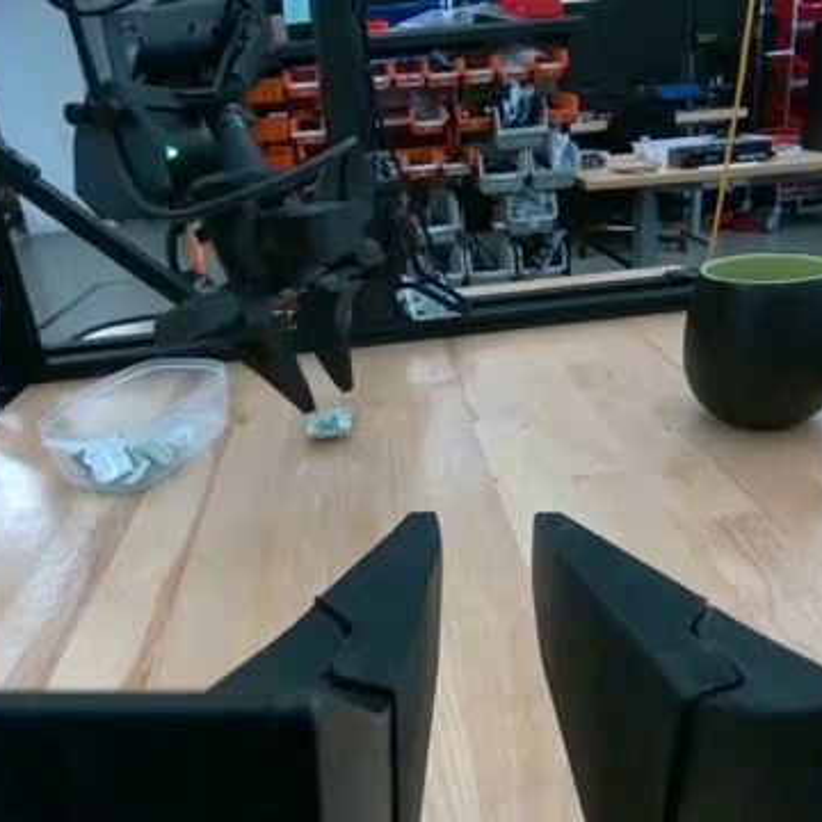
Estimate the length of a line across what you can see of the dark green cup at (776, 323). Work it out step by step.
Actual span ≈ 12.1 cm
Edge pixels: (776, 254), (776, 428)
Span in the image = 428 − 254 = 174 px
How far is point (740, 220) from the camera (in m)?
4.16
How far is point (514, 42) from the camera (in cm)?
223.3
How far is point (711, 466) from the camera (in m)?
0.46
